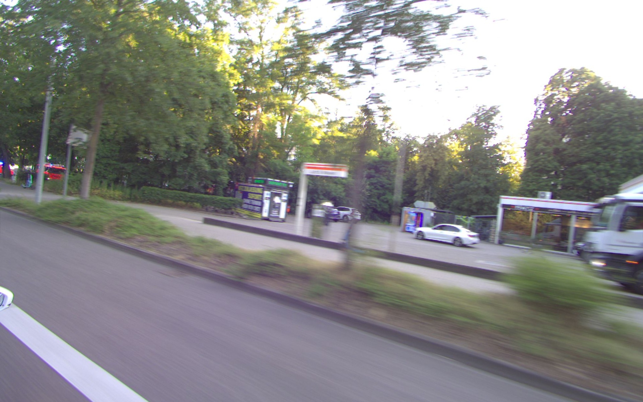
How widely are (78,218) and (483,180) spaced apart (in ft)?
138

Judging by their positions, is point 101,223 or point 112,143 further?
point 112,143

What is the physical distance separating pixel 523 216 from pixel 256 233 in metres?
24.4

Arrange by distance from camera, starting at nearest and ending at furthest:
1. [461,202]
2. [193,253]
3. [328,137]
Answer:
1. [328,137]
2. [193,253]
3. [461,202]

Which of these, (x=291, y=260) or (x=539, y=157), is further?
(x=539, y=157)

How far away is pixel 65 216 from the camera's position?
1025 cm

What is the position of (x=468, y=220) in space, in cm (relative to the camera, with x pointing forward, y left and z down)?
(3983, -1754, 121)

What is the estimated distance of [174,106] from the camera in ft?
40.6

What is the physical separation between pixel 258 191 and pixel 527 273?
2417 centimetres

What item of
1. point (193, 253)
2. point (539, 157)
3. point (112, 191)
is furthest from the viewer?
point (539, 157)

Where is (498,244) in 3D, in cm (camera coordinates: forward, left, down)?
(2858, -1520, 282)

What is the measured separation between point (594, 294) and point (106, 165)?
29.5 metres

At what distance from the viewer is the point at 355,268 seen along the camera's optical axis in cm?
576

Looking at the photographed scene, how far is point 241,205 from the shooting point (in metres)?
26.8

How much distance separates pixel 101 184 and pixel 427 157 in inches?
1482

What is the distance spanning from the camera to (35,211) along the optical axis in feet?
38.0

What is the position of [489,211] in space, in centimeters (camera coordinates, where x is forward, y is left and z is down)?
(4153, -2097, 15)

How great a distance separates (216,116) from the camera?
13.0m

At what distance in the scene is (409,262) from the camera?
33.5 ft

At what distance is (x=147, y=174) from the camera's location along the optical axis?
27239 millimetres

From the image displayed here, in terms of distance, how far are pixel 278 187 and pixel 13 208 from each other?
17108 millimetres

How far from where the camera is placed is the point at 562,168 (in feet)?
150
